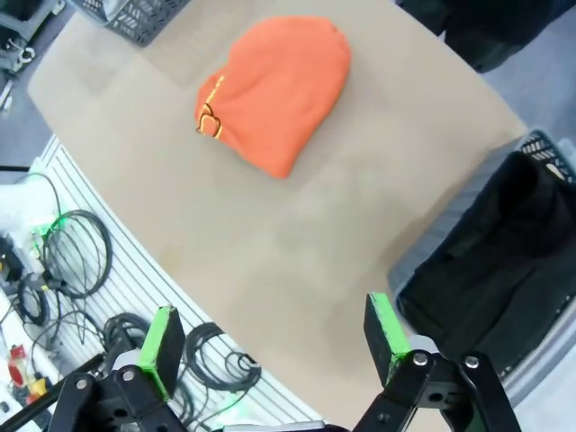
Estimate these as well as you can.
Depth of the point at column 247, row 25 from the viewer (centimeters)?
Around 47.5 centimeters
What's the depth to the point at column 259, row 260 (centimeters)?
Around 50.4 centimeters
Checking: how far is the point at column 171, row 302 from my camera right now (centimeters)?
Around 69.5 centimeters
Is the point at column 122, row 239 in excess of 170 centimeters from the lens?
No
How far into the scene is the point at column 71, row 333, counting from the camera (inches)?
Around 29.4 inches
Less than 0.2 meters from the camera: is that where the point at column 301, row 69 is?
No
